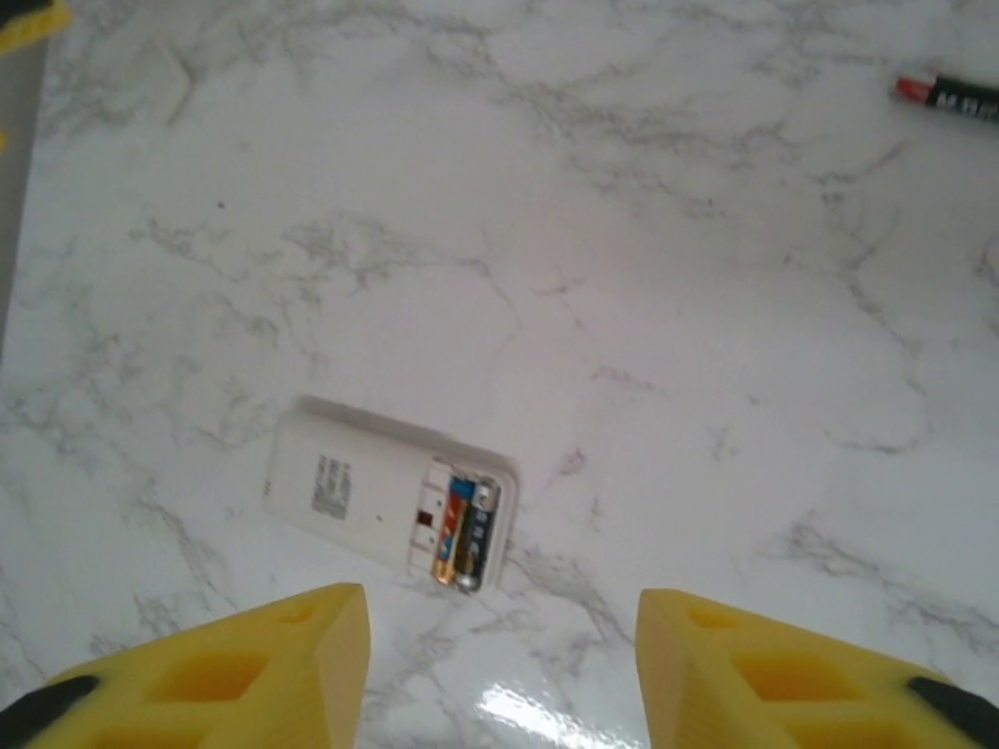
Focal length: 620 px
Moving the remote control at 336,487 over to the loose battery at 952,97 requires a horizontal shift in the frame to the right.
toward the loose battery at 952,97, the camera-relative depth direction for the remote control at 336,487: closer
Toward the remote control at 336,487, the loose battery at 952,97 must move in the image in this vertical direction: down.
